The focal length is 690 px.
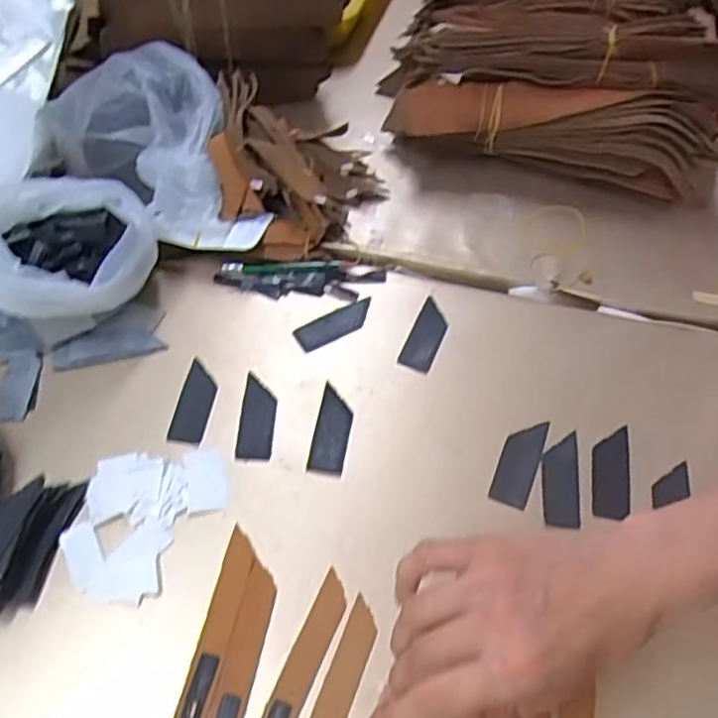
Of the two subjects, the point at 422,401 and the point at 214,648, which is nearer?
the point at 214,648

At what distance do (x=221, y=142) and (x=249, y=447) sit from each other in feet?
0.80

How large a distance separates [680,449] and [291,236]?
309mm

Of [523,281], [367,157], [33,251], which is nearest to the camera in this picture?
[33,251]

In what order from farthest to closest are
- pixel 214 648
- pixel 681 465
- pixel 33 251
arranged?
pixel 33 251
pixel 681 465
pixel 214 648

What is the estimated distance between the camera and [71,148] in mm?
512

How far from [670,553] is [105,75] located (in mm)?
496

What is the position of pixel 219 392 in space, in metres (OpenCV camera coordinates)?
(-0.093, 0.022, 0.462)

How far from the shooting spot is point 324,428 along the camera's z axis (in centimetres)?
44.2

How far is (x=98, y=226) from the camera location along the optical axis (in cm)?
48.8

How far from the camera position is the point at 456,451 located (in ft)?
1.42

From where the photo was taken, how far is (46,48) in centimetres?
55.2

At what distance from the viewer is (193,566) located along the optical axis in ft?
1.27

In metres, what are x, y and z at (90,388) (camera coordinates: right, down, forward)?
(-0.180, 0.020, 0.463)

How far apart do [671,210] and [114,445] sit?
46.1 centimetres

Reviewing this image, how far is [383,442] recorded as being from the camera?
43.5 centimetres

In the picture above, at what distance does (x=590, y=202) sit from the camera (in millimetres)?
571

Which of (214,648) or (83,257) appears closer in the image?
(214,648)

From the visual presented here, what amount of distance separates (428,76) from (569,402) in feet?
0.95

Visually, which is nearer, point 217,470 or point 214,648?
point 214,648

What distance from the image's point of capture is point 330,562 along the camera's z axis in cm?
38.9

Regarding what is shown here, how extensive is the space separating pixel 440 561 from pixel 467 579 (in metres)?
0.01

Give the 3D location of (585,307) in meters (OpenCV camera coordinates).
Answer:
(0.167, -0.038, 0.508)
